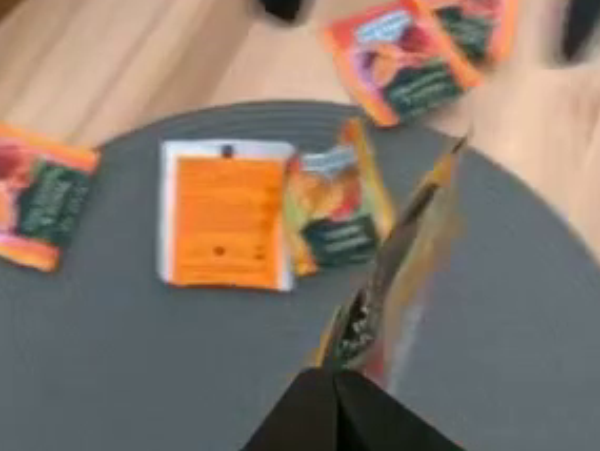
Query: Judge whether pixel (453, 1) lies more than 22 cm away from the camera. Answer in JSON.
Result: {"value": true}
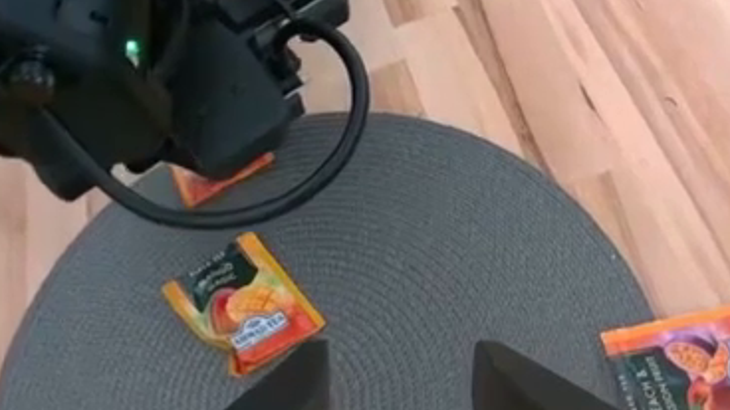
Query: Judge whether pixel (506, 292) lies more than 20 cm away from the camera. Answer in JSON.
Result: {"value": true}
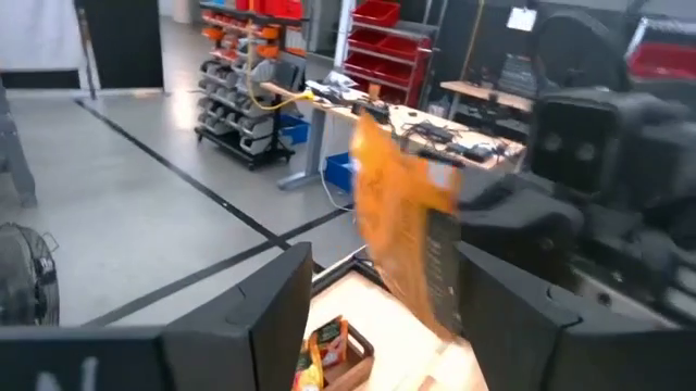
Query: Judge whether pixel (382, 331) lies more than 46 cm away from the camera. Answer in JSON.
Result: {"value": true}
